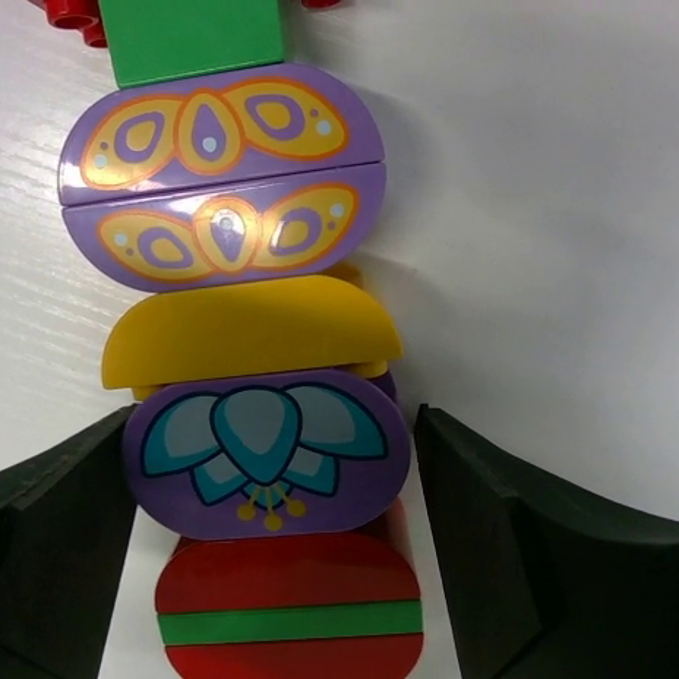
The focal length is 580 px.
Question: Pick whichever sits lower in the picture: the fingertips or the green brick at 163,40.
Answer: the fingertips

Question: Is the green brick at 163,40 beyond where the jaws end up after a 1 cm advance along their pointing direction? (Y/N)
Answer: Y

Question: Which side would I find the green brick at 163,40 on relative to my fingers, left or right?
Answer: left

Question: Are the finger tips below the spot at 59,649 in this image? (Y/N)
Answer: N

